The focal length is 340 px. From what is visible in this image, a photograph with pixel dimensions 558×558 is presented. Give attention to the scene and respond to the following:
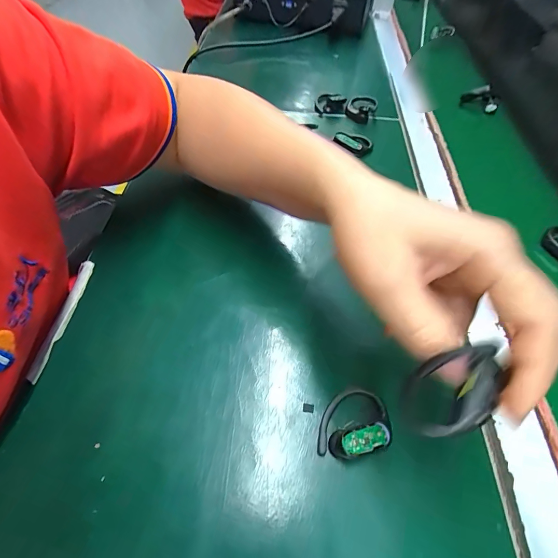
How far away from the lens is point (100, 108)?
218 millimetres

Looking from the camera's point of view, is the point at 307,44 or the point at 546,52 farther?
the point at 546,52

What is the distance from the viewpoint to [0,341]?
18.5 cm

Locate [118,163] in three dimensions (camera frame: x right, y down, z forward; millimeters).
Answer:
(-115, -83, 247)

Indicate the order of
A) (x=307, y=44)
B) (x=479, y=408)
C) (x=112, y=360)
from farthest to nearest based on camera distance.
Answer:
1. (x=307, y=44)
2. (x=112, y=360)
3. (x=479, y=408)

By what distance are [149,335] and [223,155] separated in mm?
140

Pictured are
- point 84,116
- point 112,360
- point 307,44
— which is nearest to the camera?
point 84,116

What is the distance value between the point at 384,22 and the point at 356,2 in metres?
0.090

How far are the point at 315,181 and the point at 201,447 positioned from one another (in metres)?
0.169

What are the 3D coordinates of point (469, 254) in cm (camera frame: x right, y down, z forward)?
(7.7, -1.0, 13.9)

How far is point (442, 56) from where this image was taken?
68.4 centimetres

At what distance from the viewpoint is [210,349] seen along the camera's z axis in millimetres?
244

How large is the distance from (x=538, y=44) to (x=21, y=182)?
0.846 m

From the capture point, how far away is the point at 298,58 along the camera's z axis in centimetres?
54.9

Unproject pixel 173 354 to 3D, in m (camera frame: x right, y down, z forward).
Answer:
(-0.073, 0.053, 0.238)

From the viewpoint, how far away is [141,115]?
0.780 ft

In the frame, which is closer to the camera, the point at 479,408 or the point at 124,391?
the point at 479,408

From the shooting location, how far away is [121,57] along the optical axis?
22.7cm

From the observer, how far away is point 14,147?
0.607 feet

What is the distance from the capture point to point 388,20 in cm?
67.9

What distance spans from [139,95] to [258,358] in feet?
0.650

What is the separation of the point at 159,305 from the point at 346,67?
477 millimetres

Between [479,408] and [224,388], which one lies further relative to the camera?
[224,388]
